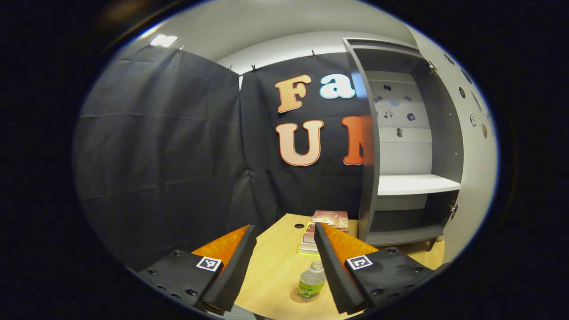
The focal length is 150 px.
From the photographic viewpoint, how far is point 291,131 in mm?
841

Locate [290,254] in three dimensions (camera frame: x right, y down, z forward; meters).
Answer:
(0.025, 0.430, 0.473)

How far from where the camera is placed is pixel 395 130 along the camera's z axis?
1.543 feet

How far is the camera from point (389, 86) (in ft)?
1.510

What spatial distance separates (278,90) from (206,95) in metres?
0.485

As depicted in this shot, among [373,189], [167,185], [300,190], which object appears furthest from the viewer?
[300,190]

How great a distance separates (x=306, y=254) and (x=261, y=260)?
7.28 inches

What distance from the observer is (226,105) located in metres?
0.852

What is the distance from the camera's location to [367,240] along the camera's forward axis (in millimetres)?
335

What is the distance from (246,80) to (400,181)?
1219 millimetres

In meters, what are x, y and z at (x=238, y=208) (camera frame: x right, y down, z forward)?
(-0.293, 0.336, 0.838)

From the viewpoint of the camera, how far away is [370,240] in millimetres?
333

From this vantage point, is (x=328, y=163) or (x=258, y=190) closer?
(x=328, y=163)

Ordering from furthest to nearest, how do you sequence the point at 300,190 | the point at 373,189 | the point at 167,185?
the point at 300,190
the point at 167,185
the point at 373,189

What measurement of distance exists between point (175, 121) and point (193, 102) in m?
0.179

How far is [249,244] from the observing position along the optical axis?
10.7cm

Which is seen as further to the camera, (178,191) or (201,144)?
(201,144)

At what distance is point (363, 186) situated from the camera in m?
0.544

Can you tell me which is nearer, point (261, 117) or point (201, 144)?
point (201, 144)

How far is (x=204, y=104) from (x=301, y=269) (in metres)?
1.050

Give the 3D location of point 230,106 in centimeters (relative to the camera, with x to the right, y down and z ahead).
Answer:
(-37.8, -44.3, 87.7)

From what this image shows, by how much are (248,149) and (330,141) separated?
0.543m

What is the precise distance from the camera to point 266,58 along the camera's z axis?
88.3 centimetres
